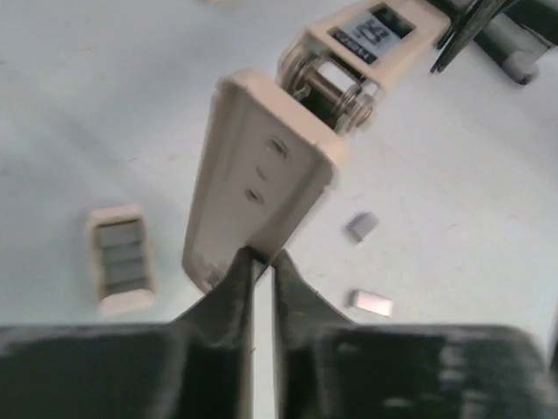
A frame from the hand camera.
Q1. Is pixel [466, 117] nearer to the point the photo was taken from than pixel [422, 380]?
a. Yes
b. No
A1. b.

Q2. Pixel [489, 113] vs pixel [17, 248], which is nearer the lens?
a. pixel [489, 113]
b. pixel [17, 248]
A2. b.

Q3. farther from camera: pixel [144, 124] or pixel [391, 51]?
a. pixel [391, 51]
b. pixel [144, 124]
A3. b.

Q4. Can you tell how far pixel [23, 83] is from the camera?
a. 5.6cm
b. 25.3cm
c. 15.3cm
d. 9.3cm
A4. b.

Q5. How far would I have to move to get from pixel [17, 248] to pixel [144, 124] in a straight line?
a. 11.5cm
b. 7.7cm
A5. a.

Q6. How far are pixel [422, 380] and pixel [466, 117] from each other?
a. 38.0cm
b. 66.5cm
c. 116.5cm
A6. a.

